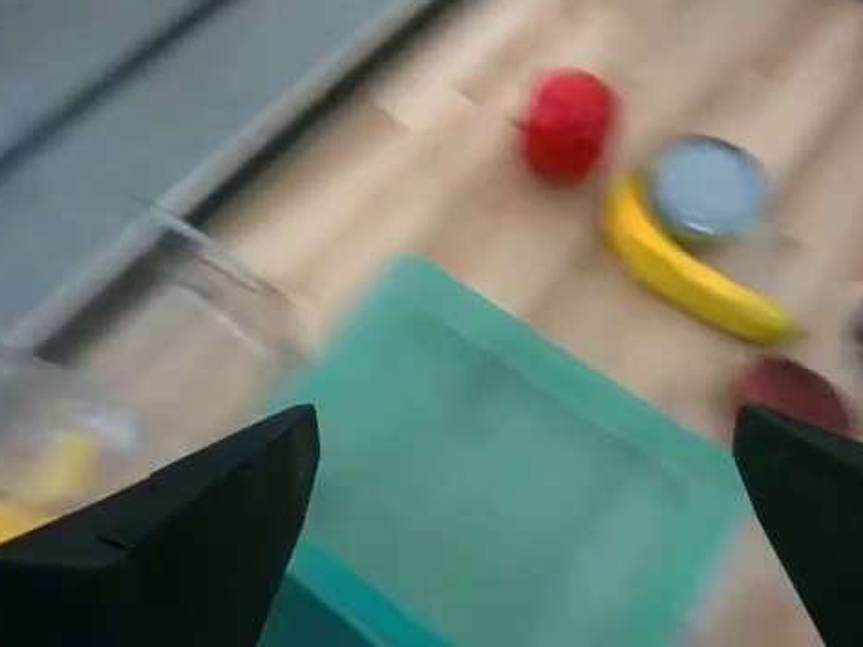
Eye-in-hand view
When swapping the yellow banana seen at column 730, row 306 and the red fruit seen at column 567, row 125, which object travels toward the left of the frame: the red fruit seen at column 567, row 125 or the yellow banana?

the yellow banana

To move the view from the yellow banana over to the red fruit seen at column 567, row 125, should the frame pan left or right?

left

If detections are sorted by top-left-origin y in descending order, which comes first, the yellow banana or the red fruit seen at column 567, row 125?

the yellow banana

